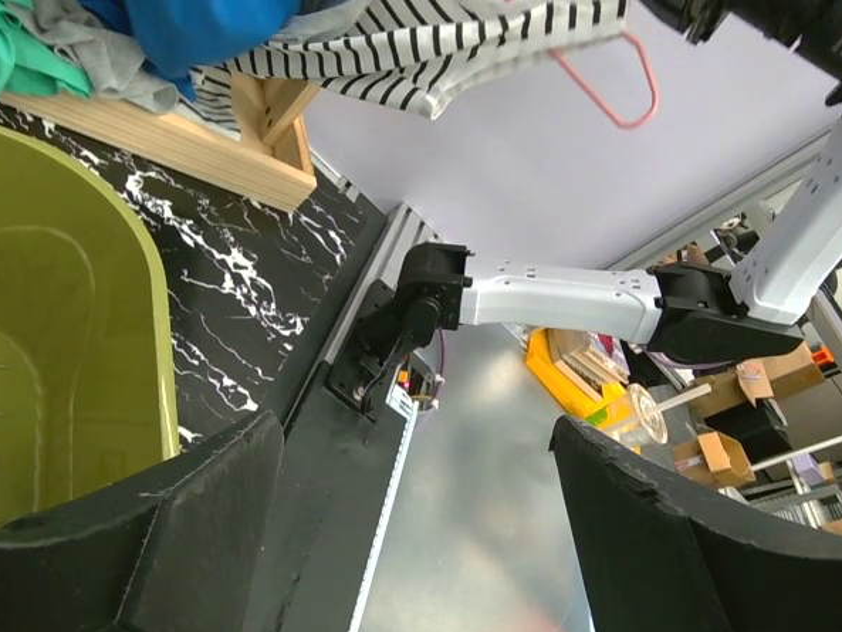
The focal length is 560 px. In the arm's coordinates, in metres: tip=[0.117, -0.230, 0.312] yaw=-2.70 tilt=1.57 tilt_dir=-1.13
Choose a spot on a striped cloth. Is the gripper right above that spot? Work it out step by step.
Striped cloth: at (413, 53)
Where the gripper would land: (59, 623)
Error right in the image ~ 0.032 m
Error up in the image ~ 0.380 m
Image right, in the arm's axes = (cos(yaw), sin(yaw)) = (cos(-2.70), sin(-2.70)) = (-0.904, -0.427)
Image up, in the arm's axes = (-sin(yaw), cos(yaw)) = (0.427, -0.904)
Move = error right * image right + error up * image up = 0.032 * (-0.904, -0.427) + 0.380 * (0.427, -0.904) = (0.133, -0.357) m
Goal = tip + move = (0.117, -0.230) + (0.133, -0.357) = (0.250, -0.587) m
Length of the move = sqrt(0.133**2 + (-0.357)**2) = 0.381 m
Lined up (within 0.02 m)? 0.381 >= 0.02, so no
